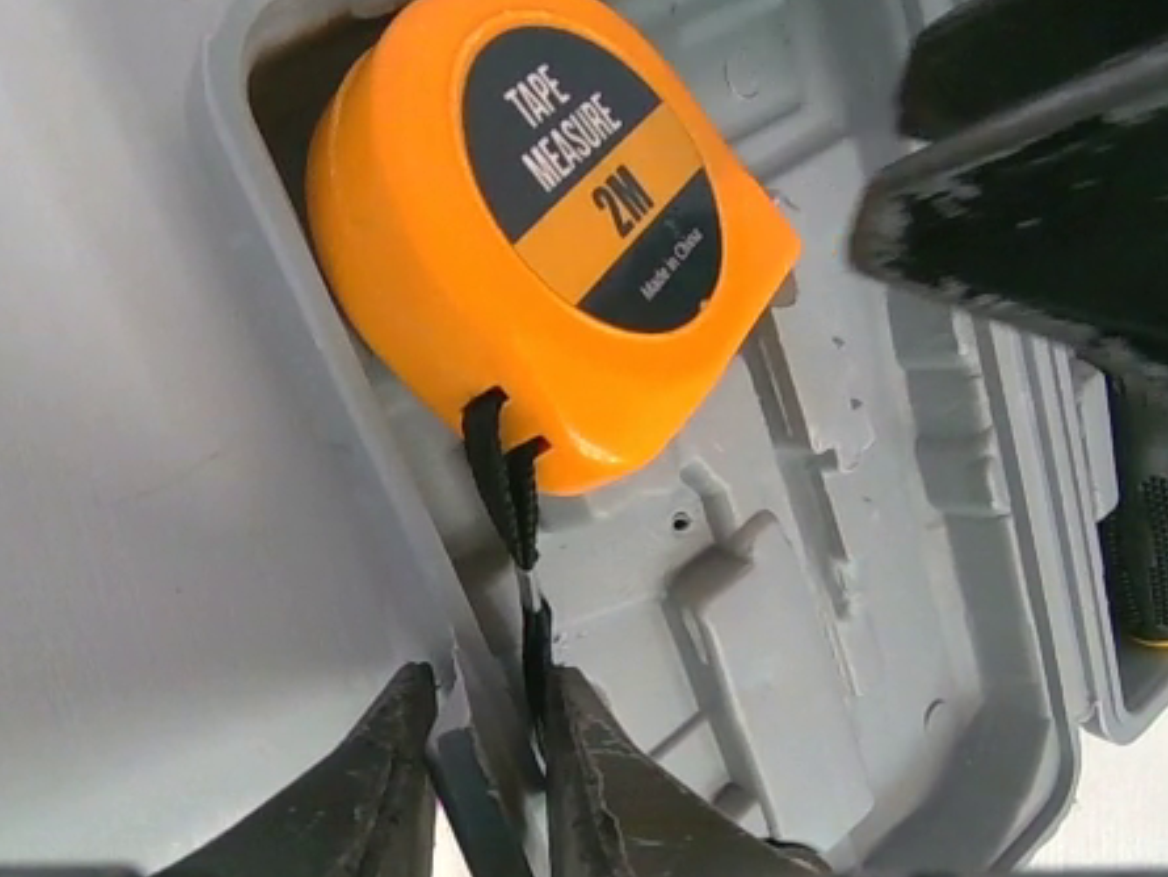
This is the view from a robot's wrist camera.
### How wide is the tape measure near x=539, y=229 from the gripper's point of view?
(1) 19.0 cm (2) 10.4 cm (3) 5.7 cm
(3) 5.7 cm

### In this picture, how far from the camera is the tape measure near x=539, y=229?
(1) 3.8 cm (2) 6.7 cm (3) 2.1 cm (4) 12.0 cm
(4) 12.0 cm

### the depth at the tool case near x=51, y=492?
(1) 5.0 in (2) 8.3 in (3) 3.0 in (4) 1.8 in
(1) 5.0 in

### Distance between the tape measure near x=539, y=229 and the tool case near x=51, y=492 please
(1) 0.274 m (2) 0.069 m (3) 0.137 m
(2) 0.069 m

